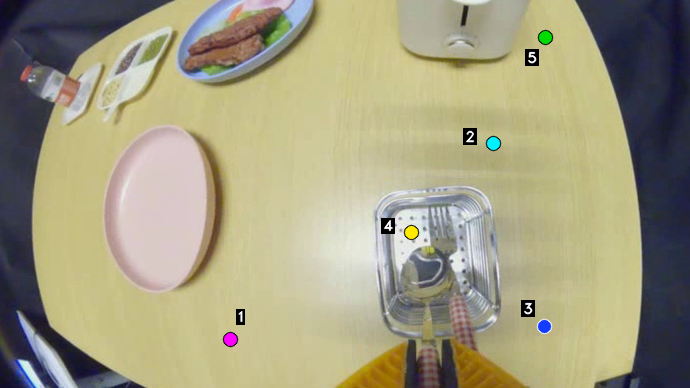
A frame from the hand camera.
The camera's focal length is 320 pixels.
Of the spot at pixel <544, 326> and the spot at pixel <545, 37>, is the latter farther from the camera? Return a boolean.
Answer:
true
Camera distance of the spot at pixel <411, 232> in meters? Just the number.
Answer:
0.281
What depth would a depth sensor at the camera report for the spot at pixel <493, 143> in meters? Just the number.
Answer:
0.291
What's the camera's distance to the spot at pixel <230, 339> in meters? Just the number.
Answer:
0.312
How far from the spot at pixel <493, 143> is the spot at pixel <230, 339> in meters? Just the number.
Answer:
0.378
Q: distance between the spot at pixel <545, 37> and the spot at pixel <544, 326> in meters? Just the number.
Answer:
0.404
